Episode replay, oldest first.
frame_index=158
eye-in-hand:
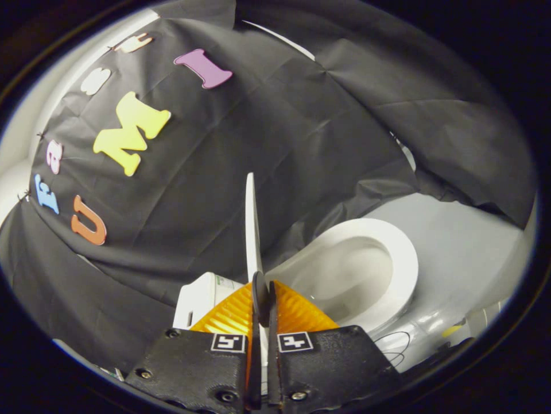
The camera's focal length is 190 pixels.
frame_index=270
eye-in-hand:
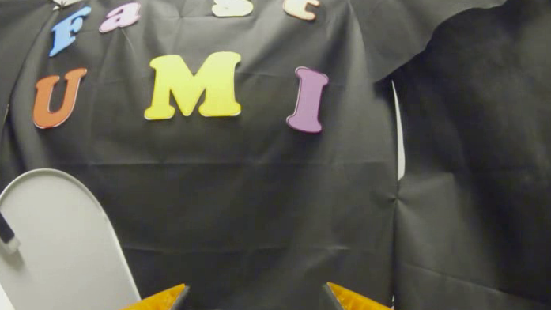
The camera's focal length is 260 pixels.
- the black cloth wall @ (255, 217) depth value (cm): 101.9
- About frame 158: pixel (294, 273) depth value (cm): 54.5
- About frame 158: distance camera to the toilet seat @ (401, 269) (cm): 29.1
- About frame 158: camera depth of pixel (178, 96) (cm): 59.6
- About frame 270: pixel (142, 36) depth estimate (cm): 95.4
